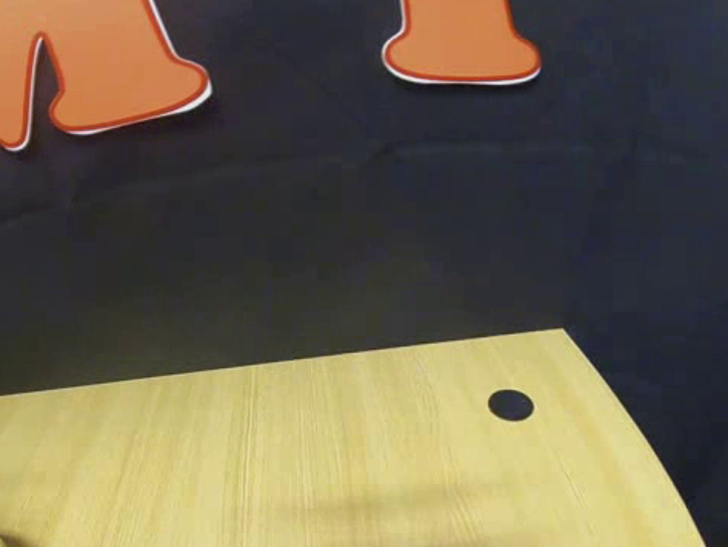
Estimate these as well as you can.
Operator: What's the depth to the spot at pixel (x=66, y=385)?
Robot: I'd estimate 58.2 cm.
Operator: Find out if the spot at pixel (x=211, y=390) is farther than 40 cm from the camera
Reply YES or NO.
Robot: YES
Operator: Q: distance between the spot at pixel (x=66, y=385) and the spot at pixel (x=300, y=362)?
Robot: Around 33.3 cm.
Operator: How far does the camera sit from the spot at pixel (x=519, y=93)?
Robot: 45.8 cm.
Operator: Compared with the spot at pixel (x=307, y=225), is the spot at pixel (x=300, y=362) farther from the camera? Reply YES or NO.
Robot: YES
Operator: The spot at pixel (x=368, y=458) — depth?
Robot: The depth is 47.5 cm.
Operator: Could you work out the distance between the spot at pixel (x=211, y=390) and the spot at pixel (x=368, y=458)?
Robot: About 23.4 cm.
